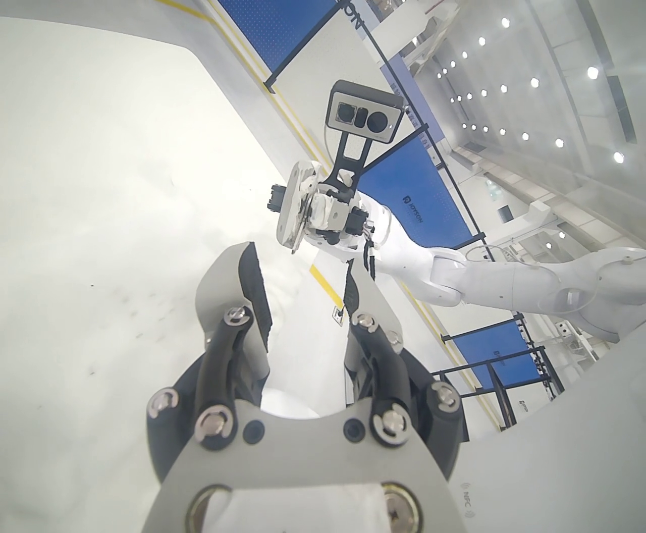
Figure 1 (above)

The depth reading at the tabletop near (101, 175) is 0.284m.
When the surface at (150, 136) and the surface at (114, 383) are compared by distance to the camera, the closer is the surface at (114, 383).
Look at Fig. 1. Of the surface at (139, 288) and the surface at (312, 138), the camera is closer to the surface at (139, 288).
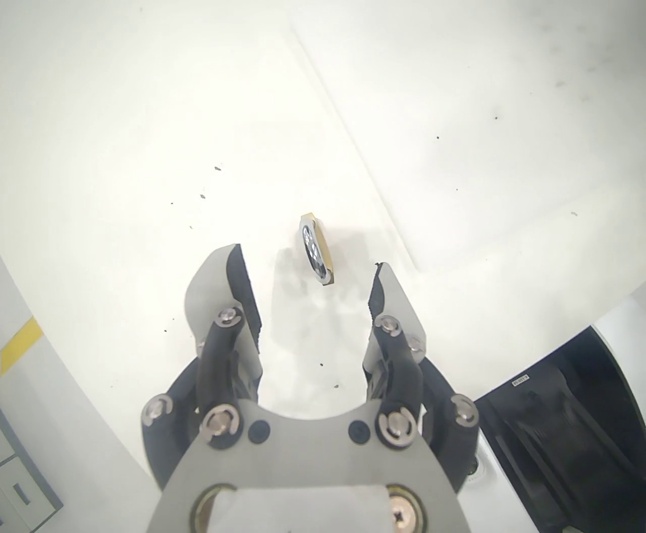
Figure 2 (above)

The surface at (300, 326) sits 0.186m from the camera.
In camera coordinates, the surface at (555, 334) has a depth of 0.170m.
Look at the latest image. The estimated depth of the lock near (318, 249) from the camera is 0.145m.
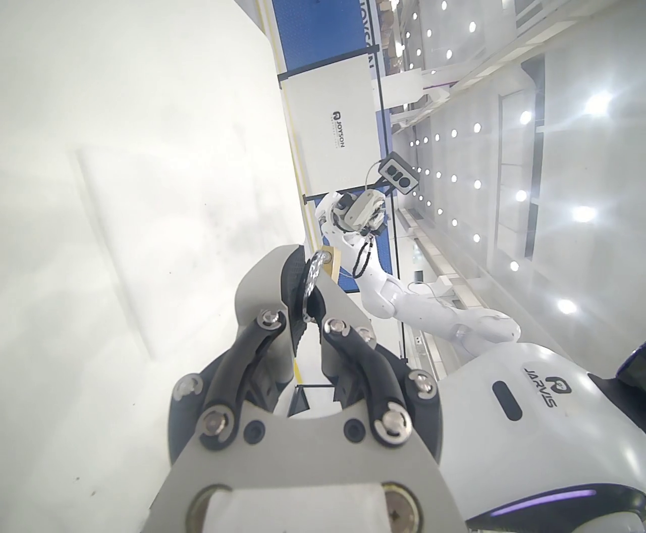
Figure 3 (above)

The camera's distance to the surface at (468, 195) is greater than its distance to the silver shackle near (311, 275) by 5.599m.
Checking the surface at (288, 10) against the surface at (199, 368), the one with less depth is the surface at (199, 368).
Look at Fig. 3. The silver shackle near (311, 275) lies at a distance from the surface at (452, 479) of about 0.462m.
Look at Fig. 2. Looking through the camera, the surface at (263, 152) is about 0.173m away.
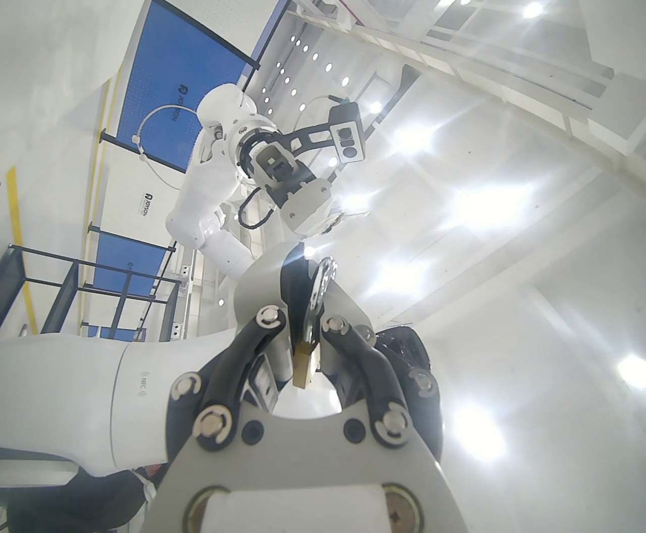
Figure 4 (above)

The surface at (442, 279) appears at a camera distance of 4.907m.
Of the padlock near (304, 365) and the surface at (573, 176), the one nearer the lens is the padlock near (304, 365).
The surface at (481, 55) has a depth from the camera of 3.559m.
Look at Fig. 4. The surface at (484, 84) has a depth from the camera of 3.703m.
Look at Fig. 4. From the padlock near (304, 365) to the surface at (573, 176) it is 5.608m.
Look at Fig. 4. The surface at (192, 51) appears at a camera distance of 2.148m.
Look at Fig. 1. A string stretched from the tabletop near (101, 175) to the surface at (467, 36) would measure 7.281m.
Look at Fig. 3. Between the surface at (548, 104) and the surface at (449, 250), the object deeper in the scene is the surface at (449, 250).
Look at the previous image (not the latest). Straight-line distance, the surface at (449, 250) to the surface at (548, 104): 3.528m.
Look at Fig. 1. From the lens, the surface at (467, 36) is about 4.604m away.
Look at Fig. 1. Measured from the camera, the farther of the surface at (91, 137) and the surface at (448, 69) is the surface at (448, 69).
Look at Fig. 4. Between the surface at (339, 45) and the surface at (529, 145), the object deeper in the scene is the surface at (339, 45).
